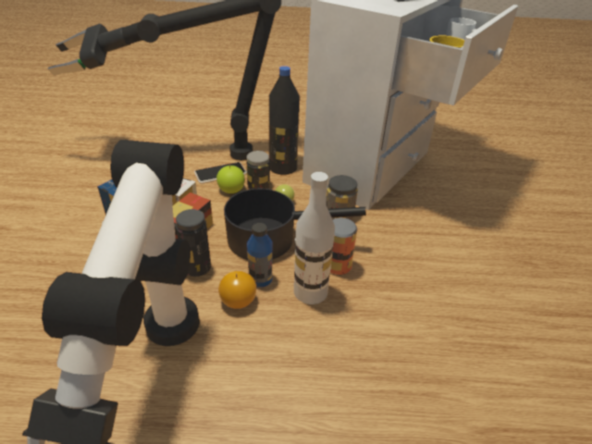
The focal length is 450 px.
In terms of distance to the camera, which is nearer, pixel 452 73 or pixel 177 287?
pixel 177 287

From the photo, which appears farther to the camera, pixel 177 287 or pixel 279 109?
pixel 279 109

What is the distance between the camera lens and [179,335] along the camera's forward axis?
2.797 ft

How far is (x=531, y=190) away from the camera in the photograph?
52.70 inches

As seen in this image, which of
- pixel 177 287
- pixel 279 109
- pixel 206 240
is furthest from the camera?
pixel 279 109

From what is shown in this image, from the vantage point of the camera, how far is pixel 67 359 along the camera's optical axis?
516 millimetres

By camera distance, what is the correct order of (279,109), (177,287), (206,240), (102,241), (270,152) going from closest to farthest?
(102,241) < (177,287) < (206,240) < (279,109) < (270,152)

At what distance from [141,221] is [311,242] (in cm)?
34.3

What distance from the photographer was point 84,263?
1.037 metres

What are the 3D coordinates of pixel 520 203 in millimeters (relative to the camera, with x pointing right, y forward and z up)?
(642, 1280, 52)

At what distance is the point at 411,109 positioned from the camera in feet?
3.823

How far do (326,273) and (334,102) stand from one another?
1.494 feet

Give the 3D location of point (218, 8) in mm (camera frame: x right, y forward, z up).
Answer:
(-196, 1136, 542)

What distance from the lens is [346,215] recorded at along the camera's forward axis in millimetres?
1039

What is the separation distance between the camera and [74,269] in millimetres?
1020

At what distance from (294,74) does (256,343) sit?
145.3cm

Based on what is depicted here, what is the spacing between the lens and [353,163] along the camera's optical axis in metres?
1.182

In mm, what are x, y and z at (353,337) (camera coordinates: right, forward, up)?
(116, 898, -231)

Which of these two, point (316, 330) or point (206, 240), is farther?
point (206, 240)

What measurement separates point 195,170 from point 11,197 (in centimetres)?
50.0

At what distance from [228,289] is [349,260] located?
11.07 inches

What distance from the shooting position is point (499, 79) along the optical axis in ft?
6.734

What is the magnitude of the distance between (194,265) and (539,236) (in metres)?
0.881
